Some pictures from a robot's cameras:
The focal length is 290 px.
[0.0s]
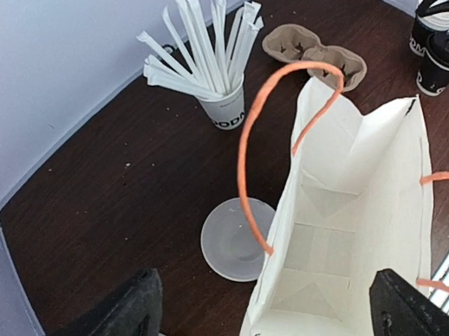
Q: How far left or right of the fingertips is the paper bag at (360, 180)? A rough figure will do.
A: right 13 cm
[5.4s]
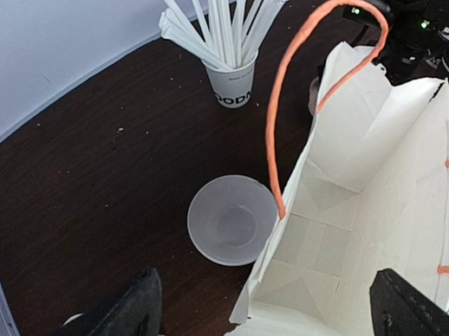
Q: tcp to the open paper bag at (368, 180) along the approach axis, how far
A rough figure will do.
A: roughly 26 cm
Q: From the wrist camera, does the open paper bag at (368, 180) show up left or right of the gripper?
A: right
